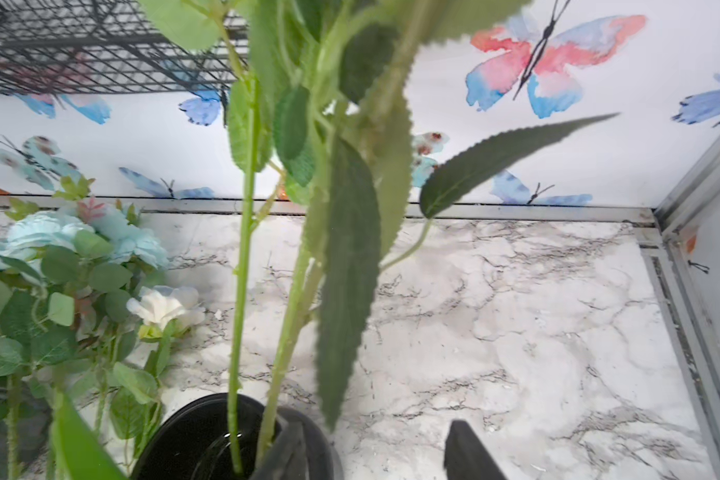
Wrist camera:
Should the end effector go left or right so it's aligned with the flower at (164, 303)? left
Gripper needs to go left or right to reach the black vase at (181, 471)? left
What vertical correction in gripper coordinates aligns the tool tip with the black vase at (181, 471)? down: 12.1 cm
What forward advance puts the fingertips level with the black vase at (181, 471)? around 6.8 cm
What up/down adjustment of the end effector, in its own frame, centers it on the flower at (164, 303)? down: 13.9 cm
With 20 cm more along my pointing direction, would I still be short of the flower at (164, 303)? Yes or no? yes
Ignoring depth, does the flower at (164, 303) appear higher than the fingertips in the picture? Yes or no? yes
